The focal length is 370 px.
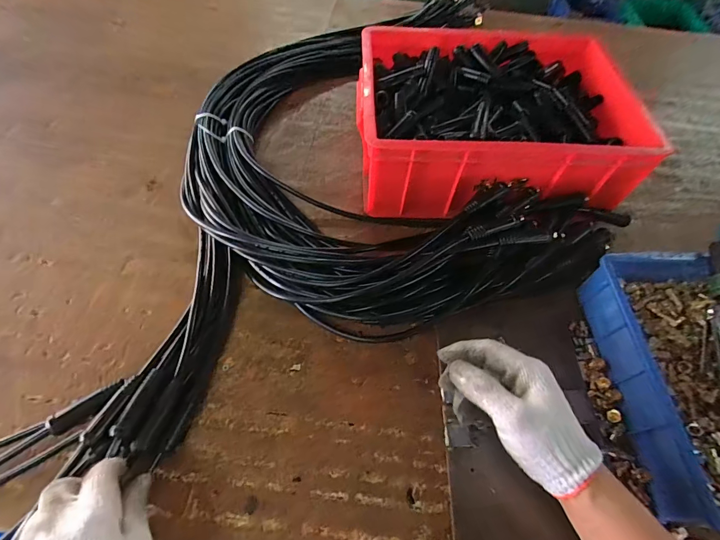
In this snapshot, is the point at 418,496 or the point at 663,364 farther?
the point at 663,364

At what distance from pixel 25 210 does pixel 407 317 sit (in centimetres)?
58.3

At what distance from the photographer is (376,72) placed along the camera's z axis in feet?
1.835

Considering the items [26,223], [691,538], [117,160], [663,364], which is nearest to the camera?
[691,538]

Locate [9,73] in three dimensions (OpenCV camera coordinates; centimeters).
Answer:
(-68.9, -38.8, 73.6)

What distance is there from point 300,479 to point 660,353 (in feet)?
1.454

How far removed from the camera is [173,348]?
0.429m

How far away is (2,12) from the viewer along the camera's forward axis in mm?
839

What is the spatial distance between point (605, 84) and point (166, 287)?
0.726m

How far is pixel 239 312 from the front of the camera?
49.3cm

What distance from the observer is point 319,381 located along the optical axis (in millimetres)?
453

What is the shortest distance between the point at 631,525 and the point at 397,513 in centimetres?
20.3

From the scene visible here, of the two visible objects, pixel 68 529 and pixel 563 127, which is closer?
pixel 68 529

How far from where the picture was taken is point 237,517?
0.374 metres

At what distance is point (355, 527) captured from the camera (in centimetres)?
37.6

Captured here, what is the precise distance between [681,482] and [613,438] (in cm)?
7.4

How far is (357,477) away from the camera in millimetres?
399

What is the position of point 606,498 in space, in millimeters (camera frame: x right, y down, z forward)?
(194, 180, 295)

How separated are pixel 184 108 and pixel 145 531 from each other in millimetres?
699

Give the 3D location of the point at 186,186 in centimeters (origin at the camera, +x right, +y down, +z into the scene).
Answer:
(-26.9, -13.0, 58.1)

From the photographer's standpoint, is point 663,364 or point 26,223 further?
point 26,223

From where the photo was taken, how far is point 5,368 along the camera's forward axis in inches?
17.42

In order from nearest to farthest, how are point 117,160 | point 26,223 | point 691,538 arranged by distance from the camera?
point 691,538 < point 26,223 < point 117,160
